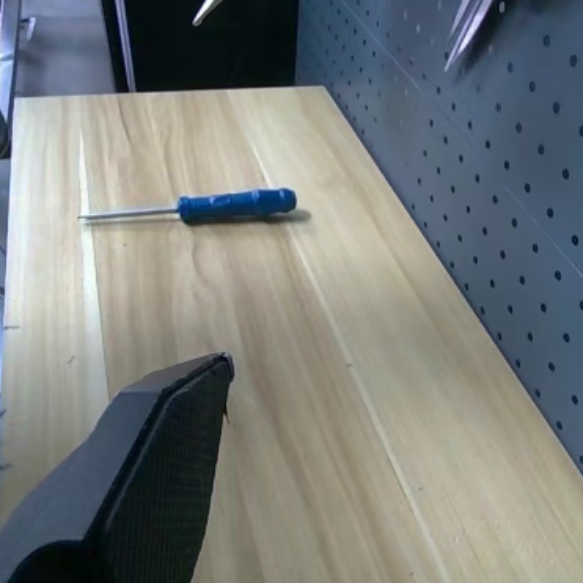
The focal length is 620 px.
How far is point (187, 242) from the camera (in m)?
0.456
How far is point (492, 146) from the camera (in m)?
0.387
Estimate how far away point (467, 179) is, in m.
0.423
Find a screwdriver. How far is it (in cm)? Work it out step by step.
Position in the image: (258, 201)
Edge pixels: (87, 221), (296, 199)
Span in pixels = √((296 - 87)² + (221 - 199)²) = 210 px
Physical span ≈ 15.6 cm
Depth = focal length · physical span / span in pixels = 620 · 15.6 / 210 = 46.1 cm
